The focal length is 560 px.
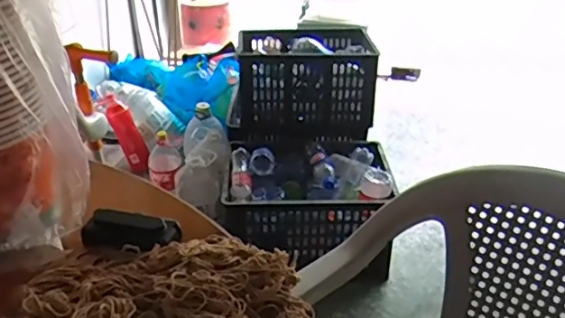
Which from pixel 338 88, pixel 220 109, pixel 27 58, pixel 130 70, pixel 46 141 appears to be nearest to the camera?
pixel 27 58

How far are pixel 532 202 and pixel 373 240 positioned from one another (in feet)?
0.772

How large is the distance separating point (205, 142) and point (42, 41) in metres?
1.272

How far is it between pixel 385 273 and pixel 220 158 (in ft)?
2.016

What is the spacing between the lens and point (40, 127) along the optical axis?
0.564 metres

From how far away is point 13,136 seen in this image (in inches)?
21.34

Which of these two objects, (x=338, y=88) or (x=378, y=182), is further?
(x=338, y=88)

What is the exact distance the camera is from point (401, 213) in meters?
0.846

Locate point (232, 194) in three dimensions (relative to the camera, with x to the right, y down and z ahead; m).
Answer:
(-0.141, 0.101, 1.569)

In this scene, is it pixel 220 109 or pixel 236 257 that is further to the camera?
pixel 220 109

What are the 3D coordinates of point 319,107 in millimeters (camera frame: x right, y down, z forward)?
(116, -165, 1768)

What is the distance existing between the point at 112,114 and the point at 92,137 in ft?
1.718

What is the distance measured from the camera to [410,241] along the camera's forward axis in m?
1.801

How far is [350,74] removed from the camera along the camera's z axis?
1.733 m

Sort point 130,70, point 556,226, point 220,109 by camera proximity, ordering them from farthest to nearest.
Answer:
point 130,70 → point 220,109 → point 556,226

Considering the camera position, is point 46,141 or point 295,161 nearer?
point 46,141

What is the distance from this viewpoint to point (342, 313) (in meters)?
1.553

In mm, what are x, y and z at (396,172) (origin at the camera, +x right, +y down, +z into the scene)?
(450, 52, 2193)

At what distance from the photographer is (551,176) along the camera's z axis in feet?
2.431

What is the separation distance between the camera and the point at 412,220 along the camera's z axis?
0.836 metres

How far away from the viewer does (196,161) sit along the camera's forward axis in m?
1.654

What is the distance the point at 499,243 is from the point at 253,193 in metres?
0.892

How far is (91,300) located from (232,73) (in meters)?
1.729
